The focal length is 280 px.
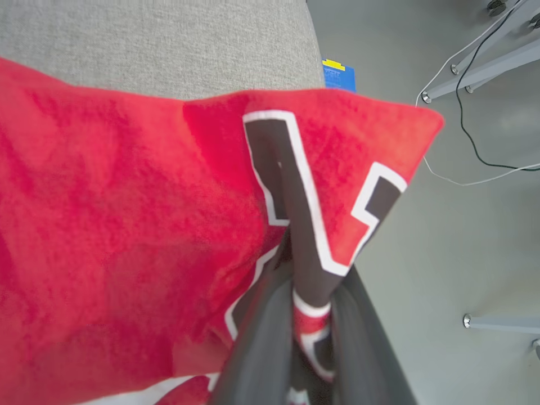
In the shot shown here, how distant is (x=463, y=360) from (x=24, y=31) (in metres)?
1.12

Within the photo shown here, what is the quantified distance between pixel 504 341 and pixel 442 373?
286 millimetres

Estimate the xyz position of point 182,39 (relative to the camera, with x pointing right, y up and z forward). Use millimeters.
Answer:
(-57, 107, 187)

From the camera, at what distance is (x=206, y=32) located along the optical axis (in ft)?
0.64

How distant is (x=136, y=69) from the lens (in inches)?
6.77

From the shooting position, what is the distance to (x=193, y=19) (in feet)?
0.64

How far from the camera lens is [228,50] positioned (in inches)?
7.89

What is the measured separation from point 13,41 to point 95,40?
38mm

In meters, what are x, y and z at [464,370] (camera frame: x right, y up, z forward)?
(0.599, -0.523, 0.779)

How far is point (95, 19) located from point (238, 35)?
0.294ft

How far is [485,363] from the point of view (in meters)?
0.80

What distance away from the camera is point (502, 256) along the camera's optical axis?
907mm

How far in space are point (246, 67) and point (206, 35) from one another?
3.3 cm

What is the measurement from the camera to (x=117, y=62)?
16.8cm

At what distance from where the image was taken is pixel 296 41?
0.24 metres

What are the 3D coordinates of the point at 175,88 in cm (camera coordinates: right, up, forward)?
(-5.9, 7.1, 17.9)

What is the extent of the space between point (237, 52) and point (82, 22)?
0.09 m

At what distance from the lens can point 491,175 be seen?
3.116 ft
